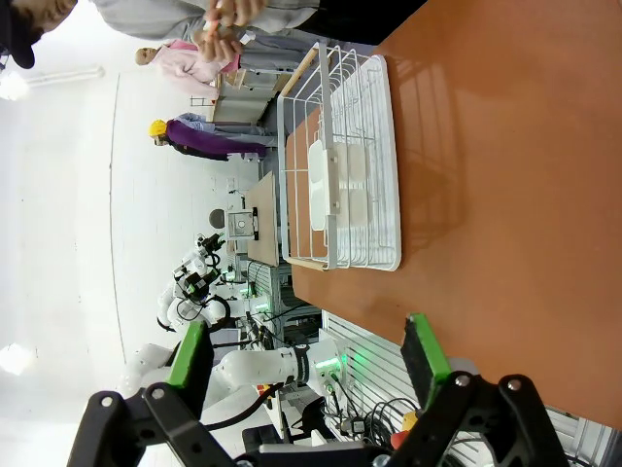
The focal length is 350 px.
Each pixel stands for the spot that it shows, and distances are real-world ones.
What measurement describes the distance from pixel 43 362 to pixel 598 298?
6.253 meters

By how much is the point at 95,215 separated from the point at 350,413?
5.269 m

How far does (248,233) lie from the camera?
2702 mm

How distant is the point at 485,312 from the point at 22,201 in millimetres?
6290

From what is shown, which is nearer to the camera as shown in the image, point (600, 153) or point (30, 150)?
point (600, 153)

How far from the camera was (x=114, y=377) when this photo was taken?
4.626 metres

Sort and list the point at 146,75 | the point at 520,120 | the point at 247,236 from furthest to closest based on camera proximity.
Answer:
the point at 146,75
the point at 247,236
the point at 520,120

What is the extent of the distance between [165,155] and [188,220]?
46.10 inches

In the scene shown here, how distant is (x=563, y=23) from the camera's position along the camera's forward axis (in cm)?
27.0

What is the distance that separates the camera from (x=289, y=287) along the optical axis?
2.288 meters

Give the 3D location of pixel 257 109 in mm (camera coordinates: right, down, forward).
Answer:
(-822, -1972, 5019)

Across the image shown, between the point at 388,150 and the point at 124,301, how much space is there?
17.532 feet

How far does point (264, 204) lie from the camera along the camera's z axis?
2375 mm

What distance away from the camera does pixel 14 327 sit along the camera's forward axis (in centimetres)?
400.9

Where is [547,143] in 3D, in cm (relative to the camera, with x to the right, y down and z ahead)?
(27.1, -11.2, 33.2)

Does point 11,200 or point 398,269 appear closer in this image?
point 398,269

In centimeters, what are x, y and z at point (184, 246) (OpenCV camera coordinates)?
(-203.1, 9.0, 537.9)

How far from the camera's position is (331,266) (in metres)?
0.586

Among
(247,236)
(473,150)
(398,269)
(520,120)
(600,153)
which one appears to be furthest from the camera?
(247,236)

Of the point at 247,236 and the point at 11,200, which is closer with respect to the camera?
the point at 247,236

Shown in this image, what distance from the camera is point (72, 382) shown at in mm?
4330

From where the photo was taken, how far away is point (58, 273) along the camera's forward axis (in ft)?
14.752

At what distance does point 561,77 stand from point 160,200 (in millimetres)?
5721
